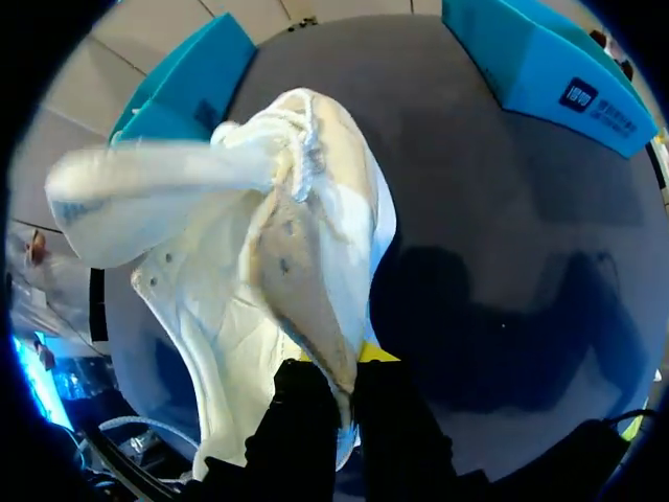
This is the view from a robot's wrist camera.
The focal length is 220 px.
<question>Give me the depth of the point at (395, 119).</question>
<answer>about 204 millimeters</answer>
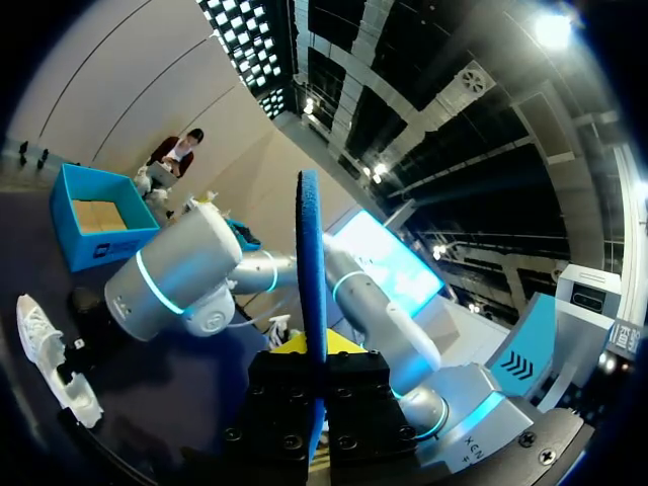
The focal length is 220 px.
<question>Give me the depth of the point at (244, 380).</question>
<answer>about 630 millimeters</answer>
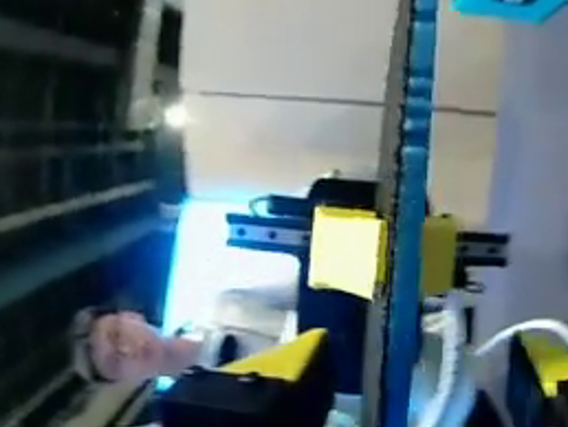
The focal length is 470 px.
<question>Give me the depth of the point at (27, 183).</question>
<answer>about 4947 millimeters</answer>
